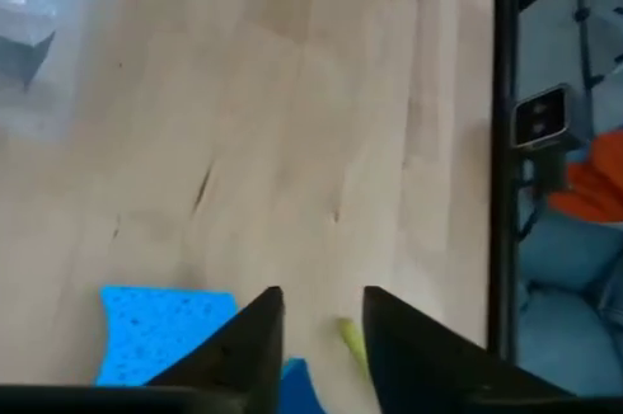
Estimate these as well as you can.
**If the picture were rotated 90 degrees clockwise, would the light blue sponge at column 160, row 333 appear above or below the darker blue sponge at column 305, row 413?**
above

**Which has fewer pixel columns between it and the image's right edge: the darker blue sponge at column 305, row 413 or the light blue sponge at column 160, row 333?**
the darker blue sponge

